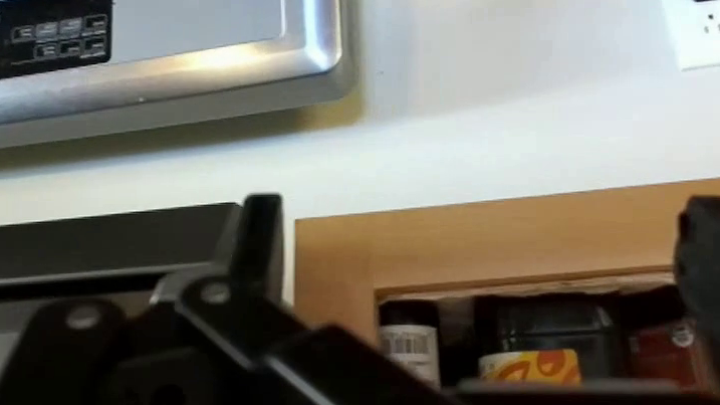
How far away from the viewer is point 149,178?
0.780m

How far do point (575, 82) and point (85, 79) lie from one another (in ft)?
1.533

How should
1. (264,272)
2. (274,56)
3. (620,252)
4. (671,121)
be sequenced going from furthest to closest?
(671,121)
(274,56)
(620,252)
(264,272)

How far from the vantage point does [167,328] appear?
0.378 feet

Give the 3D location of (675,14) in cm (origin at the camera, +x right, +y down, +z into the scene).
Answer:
(31.3, -18.7, 72.8)

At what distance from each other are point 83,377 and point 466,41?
0.710m

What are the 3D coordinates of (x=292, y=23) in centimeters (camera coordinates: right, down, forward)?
(-5.9, -15.8, 64.1)

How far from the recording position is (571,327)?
37.8cm

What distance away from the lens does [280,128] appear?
0.771m

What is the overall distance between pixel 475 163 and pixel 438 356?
0.336 m

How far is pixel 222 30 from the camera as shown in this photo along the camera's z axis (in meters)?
0.651

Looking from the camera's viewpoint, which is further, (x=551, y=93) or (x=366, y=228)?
(x=551, y=93)

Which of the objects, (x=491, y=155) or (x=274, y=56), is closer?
(x=274, y=56)

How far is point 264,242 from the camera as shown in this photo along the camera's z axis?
135 mm

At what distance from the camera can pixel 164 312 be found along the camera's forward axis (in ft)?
0.395

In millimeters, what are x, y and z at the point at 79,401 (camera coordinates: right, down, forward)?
(-35, 24, 92)

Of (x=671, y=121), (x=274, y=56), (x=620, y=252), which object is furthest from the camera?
(x=671, y=121)

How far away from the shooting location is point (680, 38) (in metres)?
0.718

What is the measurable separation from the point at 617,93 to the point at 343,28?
0.273 metres

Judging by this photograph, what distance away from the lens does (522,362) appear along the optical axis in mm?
376

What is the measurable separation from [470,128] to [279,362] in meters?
0.655

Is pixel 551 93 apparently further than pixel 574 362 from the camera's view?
Yes

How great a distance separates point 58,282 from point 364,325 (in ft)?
0.472
